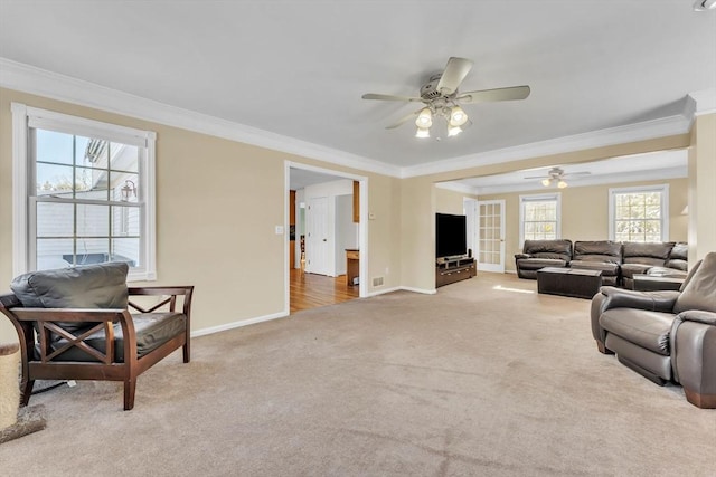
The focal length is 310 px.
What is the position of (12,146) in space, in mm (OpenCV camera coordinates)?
(-2702, -718, 2402)

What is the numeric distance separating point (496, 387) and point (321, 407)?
1.27 metres

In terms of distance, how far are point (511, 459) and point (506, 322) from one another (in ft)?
8.51

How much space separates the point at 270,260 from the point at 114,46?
2.55 meters

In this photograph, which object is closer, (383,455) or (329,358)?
(383,455)

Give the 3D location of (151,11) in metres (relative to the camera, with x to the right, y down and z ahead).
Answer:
(-1.21, -1.33, 1.80)

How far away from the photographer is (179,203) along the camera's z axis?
3.25m

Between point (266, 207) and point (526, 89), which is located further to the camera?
point (266, 207)

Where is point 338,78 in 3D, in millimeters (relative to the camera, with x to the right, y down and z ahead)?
(-163, -1335, 2561)

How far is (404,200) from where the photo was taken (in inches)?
236

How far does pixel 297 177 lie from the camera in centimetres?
714

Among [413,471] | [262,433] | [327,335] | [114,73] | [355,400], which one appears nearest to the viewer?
[413,471]

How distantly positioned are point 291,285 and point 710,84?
20.6ft

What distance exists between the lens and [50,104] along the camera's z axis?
8.46 ft

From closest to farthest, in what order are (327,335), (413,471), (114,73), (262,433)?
(413,471)
(262,433)
(114,73)
(327,335)

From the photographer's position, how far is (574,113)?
3.28 m

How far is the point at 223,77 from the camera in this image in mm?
2561

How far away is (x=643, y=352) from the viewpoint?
2312 millimetres

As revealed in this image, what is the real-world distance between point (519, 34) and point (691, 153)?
2.75 m

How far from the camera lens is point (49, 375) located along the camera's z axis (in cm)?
198

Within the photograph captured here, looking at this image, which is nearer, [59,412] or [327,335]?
[59,412]

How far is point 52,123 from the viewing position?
2.57 metres

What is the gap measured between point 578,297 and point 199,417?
5834 mm
